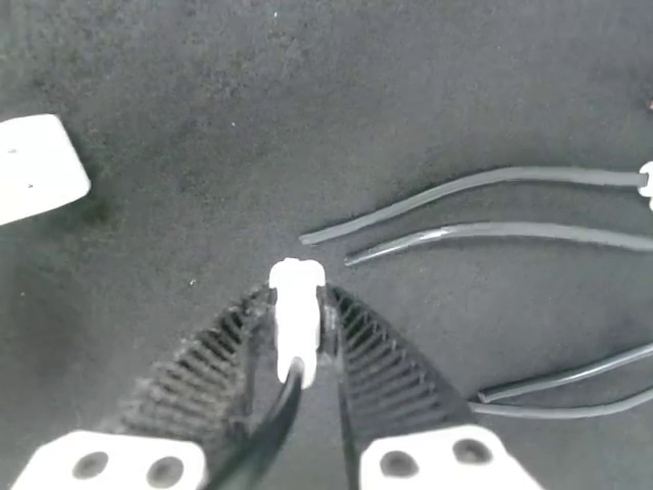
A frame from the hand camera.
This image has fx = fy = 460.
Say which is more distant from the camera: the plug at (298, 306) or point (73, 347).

Point (73, 347).

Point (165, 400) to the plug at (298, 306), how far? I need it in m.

About 0.044 metres.

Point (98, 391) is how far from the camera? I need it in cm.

About 19.8 centimetres.

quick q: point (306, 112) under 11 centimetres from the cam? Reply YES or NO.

NO.

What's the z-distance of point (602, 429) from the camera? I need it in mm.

About 209 millimetres.

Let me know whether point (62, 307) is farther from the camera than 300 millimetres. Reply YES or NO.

NO.

